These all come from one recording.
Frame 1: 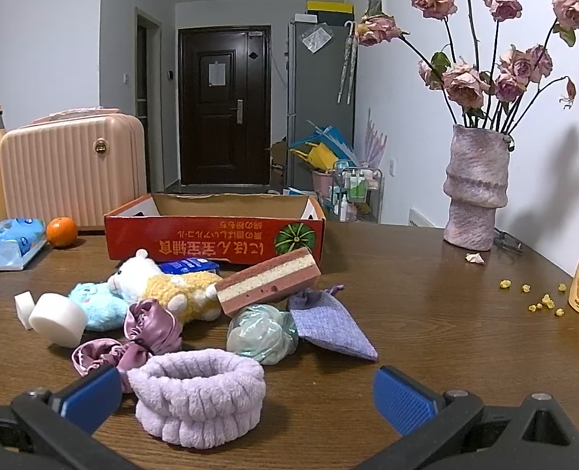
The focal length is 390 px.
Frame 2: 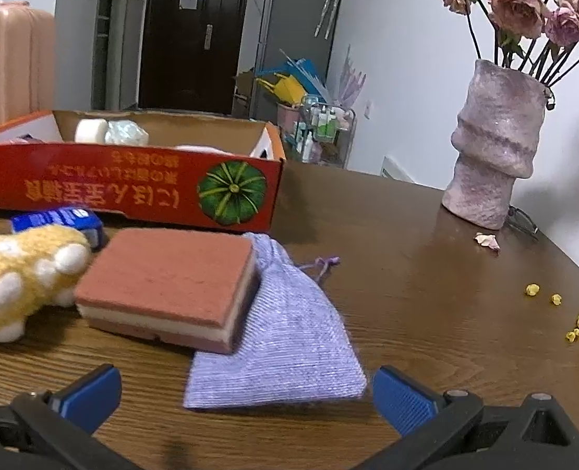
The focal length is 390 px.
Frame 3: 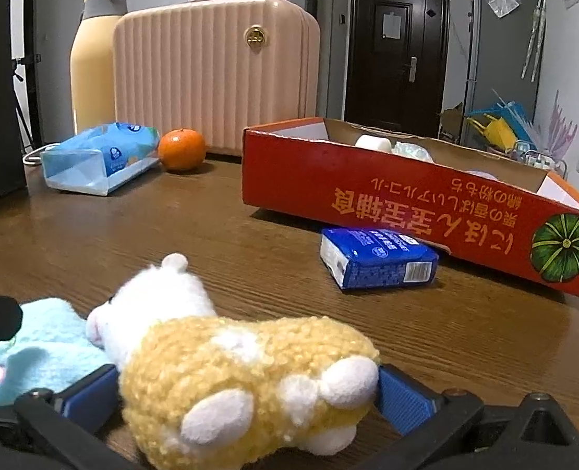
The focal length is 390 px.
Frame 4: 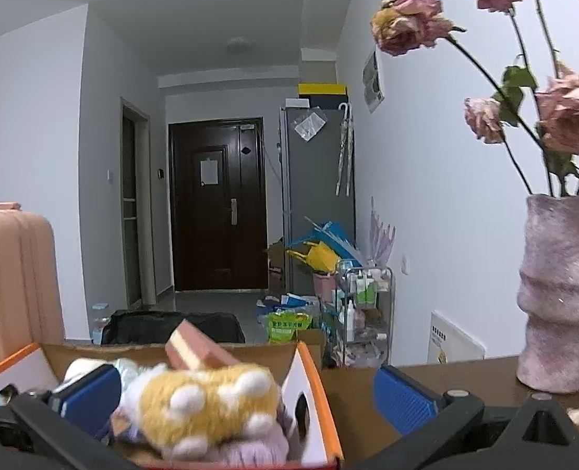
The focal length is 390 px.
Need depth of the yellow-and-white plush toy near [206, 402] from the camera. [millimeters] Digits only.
230
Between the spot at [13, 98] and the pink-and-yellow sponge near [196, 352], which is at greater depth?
spot at [13, 98]
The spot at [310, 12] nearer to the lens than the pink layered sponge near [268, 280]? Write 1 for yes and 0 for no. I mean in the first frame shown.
0
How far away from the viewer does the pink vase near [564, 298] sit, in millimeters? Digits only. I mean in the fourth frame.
361
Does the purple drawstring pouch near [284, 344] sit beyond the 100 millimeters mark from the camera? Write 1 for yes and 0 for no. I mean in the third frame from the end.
1
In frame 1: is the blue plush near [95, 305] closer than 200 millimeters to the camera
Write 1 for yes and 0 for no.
0
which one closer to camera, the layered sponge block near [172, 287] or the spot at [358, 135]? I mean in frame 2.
layered sponge block near [172, 287]
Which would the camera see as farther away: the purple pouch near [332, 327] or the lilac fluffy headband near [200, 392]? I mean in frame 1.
purple pouch
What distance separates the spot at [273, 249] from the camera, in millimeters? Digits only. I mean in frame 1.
554
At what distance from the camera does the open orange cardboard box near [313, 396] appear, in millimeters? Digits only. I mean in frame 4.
303
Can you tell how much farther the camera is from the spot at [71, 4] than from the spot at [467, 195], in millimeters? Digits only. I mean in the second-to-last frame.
2619
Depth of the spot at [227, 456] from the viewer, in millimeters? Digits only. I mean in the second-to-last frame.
98
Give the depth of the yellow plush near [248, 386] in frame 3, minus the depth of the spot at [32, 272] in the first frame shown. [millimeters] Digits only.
-422
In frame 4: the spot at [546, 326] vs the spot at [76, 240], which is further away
spot at [76, 240]
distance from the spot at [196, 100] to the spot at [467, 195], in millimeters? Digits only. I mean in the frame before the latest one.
388
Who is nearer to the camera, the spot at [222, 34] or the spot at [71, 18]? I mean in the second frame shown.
spot at [71, 18]
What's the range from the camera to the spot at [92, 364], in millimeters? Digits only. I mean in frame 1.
272
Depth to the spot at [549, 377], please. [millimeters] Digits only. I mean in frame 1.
337
